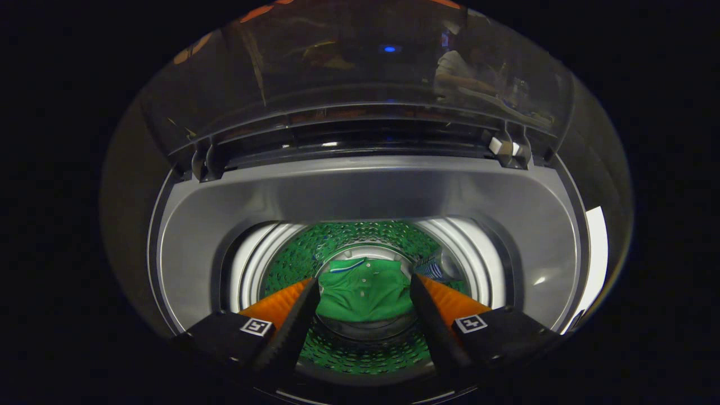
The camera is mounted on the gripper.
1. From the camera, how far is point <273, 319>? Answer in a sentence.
The distance between the lens and point <273, 319> is 81 millimetres.
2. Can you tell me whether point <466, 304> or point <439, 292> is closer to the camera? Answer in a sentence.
From the camera's viewpoint, the closer of point <466, 304> and point <439, 292> is point <466, 304>.
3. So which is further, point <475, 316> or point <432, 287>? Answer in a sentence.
Of the pair point <475, 316> and point <432, 287>, the one farther out is point <432, 287>.
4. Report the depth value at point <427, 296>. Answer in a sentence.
The camera is separated from point <427, 296> by 109 millimetres.
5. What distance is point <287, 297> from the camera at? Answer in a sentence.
The z-distance from the camera to point <287, 297> is 111 millimetres.
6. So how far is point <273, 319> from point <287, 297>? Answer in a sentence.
The 3D distance between point <273, 319> and point <287, 297> comes to 30 millimetres.
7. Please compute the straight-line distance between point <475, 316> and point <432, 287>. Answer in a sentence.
The vector from point <475, 316> to point <432, 287> has a length of 53 millimetres.
